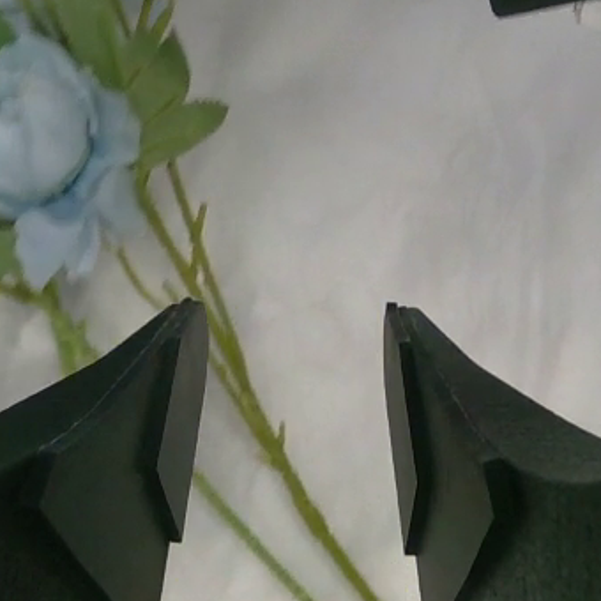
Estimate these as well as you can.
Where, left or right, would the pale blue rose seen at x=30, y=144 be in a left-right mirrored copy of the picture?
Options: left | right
right
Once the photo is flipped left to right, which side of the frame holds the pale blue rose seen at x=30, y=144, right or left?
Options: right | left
right
